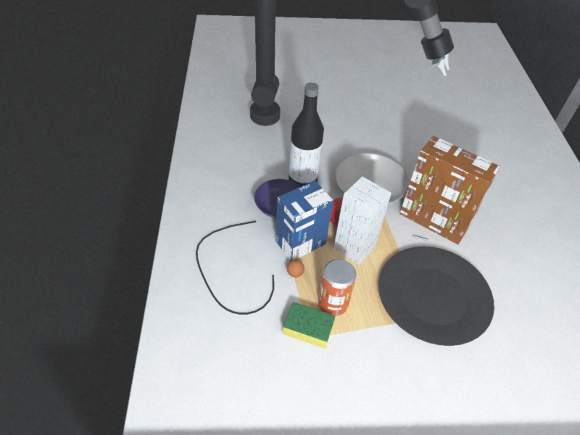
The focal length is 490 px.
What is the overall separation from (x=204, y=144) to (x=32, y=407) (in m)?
1.051

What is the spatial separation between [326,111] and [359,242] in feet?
1.858

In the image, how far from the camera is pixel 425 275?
1123 mm

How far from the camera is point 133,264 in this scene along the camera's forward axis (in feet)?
6.554

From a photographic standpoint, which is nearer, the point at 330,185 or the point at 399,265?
the point at 399,265

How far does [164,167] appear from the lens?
7.758ft

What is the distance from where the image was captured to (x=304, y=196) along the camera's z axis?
41.61 inches

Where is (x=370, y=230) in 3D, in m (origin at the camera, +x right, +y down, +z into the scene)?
(0.170, 0.027, 1.048)

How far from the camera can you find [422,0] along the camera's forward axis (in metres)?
1.137

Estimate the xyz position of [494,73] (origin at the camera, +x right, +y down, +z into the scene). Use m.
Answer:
(0.697, -0.490, 1.680)

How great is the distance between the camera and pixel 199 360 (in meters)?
0.972

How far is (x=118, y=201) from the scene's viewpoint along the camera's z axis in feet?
7.257

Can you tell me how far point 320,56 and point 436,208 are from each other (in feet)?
2.600

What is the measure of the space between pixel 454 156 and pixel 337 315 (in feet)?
1.408

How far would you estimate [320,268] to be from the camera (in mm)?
1127

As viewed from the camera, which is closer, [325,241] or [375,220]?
[375,220]

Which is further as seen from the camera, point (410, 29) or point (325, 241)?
point (410, 29)
